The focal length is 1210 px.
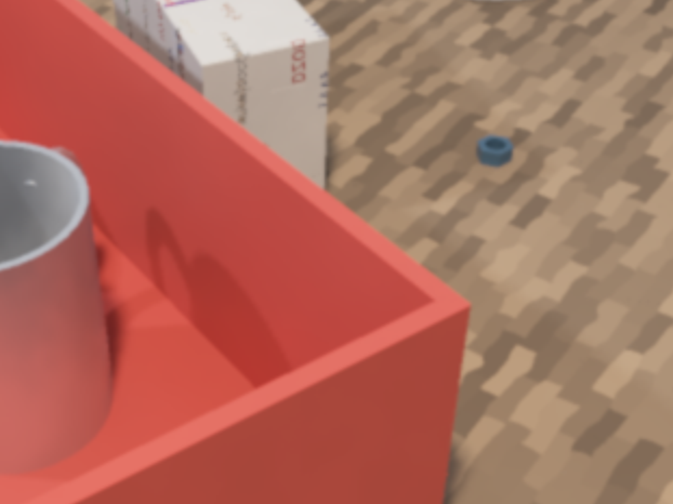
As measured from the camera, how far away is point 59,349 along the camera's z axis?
43.5cm

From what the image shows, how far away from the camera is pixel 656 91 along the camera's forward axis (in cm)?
69.9

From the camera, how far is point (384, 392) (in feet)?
1.205

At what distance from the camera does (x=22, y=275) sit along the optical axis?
40.5 cm
